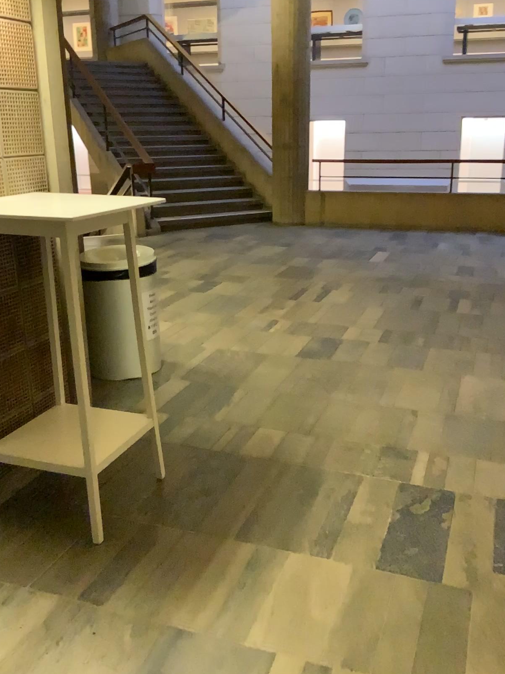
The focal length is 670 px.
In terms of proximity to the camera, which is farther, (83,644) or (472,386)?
(472,386)

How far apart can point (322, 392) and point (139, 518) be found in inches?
57.7

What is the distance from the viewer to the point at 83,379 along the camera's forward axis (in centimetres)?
234

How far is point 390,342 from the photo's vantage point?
4515mm

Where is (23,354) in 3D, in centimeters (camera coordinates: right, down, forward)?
(-91, 7, 270)

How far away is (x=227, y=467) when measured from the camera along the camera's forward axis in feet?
9.68

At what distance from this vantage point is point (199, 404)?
3.60 meters

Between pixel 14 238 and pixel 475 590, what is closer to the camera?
pixel 475 590

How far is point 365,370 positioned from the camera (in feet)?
13.3

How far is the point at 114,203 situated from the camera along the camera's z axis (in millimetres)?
2466

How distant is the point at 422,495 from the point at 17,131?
7.01 feet

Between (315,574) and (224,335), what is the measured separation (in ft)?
8.64

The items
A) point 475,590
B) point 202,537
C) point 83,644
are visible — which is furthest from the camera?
point 202,537

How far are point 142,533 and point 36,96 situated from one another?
176 centimetres

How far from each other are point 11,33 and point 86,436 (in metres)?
1.53

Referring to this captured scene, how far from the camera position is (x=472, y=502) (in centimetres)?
262

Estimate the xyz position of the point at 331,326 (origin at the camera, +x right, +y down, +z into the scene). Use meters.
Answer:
(0.58, -0.08, 4.91)

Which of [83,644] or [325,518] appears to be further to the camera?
[325,518]

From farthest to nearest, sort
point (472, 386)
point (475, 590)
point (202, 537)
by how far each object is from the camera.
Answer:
point (472, 386), point (202, 537), point (475, 590)

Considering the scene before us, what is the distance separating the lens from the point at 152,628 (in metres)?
2.02

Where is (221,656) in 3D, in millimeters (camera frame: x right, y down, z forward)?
(-86, 892, 1908)

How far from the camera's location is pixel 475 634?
1960mm

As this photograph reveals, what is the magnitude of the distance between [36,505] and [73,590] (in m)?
0.56
